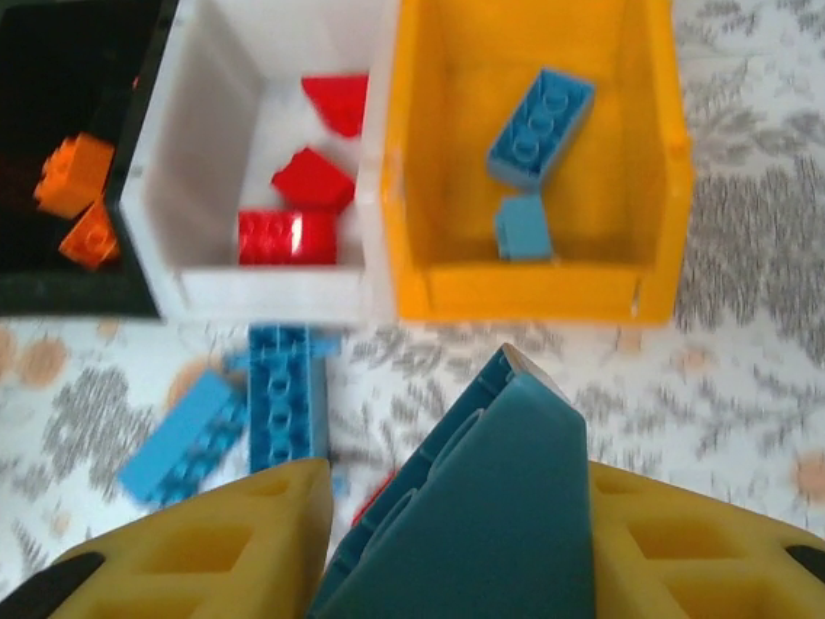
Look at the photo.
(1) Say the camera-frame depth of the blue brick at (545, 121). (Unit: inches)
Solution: 11.7
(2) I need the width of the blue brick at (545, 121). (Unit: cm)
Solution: 3.3
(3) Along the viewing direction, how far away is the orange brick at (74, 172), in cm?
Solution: 31.5
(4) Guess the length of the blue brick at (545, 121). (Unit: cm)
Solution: 6.8
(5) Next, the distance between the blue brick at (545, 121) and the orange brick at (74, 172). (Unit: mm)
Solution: 262
